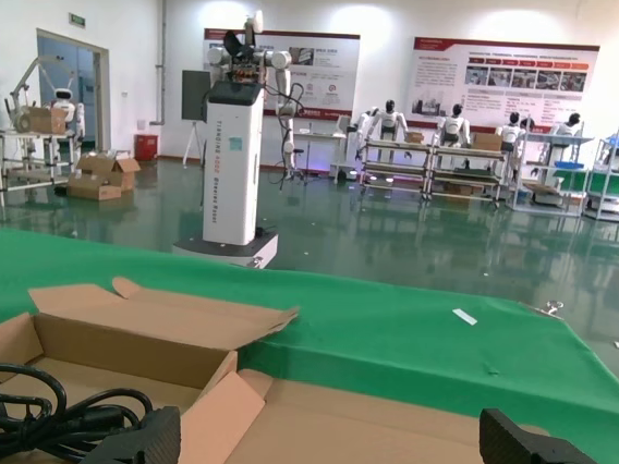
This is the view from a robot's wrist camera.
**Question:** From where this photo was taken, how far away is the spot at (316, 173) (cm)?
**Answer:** around 654.9 centimetres

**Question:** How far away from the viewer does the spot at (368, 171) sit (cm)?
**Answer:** around 615.3 centimetres

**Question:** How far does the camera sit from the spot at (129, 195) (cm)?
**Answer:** around 492.2 centimetres

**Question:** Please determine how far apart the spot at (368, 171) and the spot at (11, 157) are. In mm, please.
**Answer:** around 4485 millimetres

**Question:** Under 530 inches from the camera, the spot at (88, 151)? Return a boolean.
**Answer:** true

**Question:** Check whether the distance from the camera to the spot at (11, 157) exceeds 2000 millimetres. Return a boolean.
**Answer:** true

